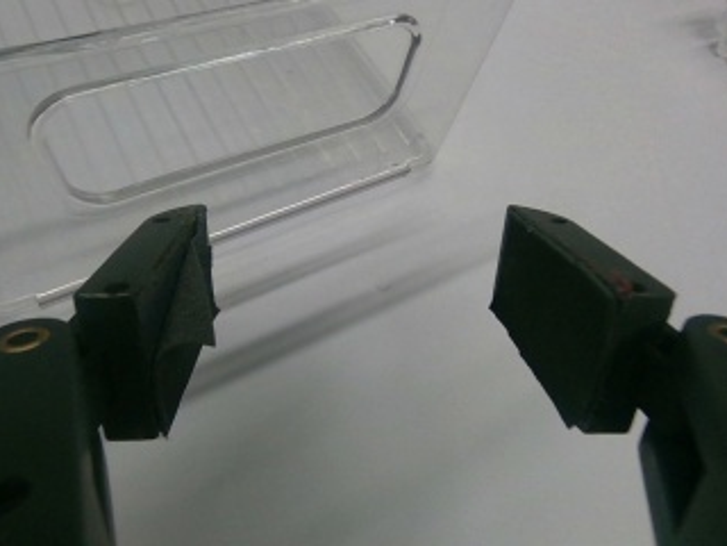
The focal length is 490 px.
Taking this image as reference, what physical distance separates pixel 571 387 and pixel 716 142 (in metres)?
0.197

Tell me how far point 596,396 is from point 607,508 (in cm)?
8.2

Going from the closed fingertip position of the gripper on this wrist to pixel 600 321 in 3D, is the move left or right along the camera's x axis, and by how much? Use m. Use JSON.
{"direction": "right", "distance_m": 0.040}

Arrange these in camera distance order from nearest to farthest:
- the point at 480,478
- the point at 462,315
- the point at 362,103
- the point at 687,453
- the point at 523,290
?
the point at 687,453
the point at 523,290
the point at 480,478
the point at 462,315
the point at 362,103

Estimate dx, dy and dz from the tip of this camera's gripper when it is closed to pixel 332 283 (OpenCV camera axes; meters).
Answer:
(-0.008, 0.008, 0.049)

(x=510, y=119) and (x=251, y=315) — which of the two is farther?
(x=510, y=119)

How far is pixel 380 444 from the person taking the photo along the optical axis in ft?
0.455

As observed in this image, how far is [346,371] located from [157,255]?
3.03 inches

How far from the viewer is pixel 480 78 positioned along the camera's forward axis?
0.707 ft

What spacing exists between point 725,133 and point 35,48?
0.267 metres

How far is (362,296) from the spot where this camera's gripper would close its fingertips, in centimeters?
5.1

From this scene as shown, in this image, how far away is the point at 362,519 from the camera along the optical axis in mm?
129

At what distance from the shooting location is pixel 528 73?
223mm

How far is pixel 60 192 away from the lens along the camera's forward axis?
0.102m

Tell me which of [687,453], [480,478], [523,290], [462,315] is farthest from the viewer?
[462,315]

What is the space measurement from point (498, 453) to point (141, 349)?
110mm

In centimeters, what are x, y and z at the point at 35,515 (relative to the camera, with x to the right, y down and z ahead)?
(-3.2, 2.4, 4.6)

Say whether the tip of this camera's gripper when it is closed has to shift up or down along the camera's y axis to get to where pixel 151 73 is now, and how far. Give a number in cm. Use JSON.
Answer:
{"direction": "up", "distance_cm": 3.2}

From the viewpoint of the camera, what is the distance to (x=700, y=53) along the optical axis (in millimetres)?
256

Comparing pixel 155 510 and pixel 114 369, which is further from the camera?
pixel 155 510

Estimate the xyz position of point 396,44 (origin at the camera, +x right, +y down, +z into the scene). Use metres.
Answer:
(0.014, -0.098, 0.212)

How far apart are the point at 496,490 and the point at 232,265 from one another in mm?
101

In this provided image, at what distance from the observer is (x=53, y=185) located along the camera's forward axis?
9.9 centimetres

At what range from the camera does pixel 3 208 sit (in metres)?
0.098

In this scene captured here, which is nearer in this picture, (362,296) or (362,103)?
(362,296)

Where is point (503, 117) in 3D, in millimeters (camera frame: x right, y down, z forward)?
(57, -64, 207)

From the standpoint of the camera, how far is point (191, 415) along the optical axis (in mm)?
131
